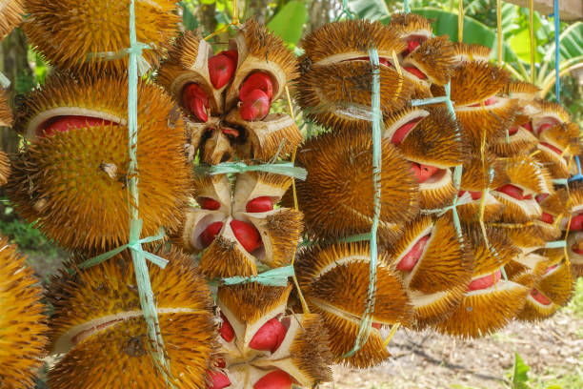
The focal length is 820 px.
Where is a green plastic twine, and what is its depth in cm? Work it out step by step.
Location: (375, 217)
Edge pixels: (352, 355), (375, 49)
Size in pixels = √((375 − 352)² + (355 − 49)²) = 307 px
Real size ≈ 32.7 cm
Depth = focal length × real size / size in pixels = 820 × 32.7 / 307 = 87.3 cm
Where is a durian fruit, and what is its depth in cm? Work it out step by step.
Location: (98, 161)
Edge pixels: (18, 155), (190, 173)
Size in pixels = √((190 − 18)² + (173 − 155)²) = 173 px
Real size ≈ 14.5 cm
Depth = focal length × real size / size in pixels = 820 × 14.5 / 173 = 68.7 cm
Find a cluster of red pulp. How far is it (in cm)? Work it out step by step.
Location: (69, 124)
Edge pixels: (36, 129), (116, 123)
Size in pixels = √((116 − 36)² + (129 − 123)²) = 80 px
Real size ≈ 6.9 cm
Depth = focal length × real size / size in pixels = 820 × 6.9 / 80 = 70.7 cm
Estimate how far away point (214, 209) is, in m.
0.816
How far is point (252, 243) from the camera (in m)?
0.807
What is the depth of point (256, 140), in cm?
79.1
